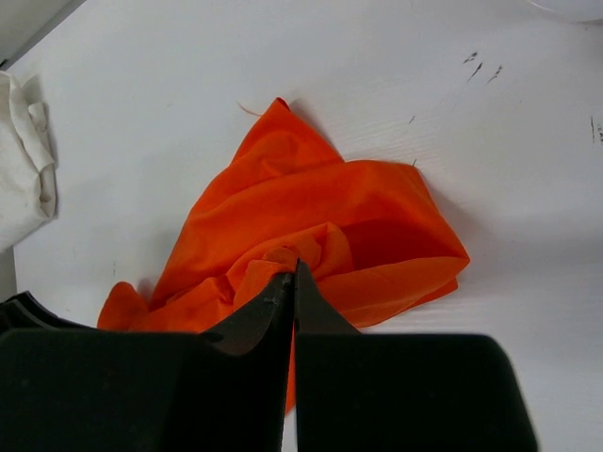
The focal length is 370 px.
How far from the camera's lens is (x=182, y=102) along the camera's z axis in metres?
0.434

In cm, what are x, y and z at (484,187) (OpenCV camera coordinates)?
(12.7, -2.6, 26.8)

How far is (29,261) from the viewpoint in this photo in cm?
64.3

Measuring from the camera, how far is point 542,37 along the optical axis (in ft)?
0.814

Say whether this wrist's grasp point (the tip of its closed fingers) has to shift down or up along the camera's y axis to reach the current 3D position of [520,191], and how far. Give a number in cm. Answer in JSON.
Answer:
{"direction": "up", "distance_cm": 4.1}

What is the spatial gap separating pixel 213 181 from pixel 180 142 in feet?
0.289

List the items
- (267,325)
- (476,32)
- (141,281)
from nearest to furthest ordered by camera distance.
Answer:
(267,325)
(476,32)
(141,281)

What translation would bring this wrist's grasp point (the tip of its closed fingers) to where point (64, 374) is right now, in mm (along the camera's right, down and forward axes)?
(-16, -6, -117)

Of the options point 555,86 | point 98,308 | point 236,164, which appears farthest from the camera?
point 98,308

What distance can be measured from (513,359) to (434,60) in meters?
0.229

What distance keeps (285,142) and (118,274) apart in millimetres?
322

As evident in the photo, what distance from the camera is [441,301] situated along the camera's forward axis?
28.5cm

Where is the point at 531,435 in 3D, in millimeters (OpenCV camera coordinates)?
(18, 17, 30)

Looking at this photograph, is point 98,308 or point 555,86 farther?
point 98,308

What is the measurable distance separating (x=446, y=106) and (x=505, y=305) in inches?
6.03

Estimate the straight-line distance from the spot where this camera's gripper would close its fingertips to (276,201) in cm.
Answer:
20.3

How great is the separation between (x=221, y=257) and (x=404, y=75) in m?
0.245

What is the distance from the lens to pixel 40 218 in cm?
58.0

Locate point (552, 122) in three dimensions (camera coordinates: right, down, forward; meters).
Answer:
(0.163, -0.067, 0.246)

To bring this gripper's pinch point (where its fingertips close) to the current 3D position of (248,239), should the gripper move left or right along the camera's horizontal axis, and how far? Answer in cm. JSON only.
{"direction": "left", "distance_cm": 5.6}

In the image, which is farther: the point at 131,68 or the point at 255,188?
the point at 131,68

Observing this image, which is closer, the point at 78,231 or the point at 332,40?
the point at 332,40

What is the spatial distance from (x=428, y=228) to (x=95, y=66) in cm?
52.5

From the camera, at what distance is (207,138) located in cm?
41.2

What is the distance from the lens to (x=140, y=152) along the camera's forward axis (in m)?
0.476

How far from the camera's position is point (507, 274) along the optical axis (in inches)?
10.27

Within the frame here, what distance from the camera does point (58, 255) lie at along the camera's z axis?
0.588m
